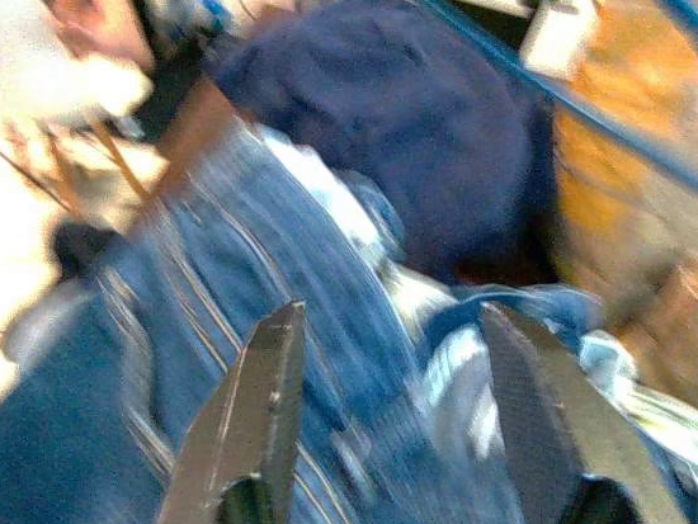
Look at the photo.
i need the depth for the point at [621, 364]
A rough figure will do. 30 centimetres.
How big is the depth gap between the point at [461, 358] and the point at [523, 381]? A rough figure will do. 14 centimetres.
How far does the point at [551, 467] lie from the point of view of this shot? A rough figure will do. 8 centimetres.
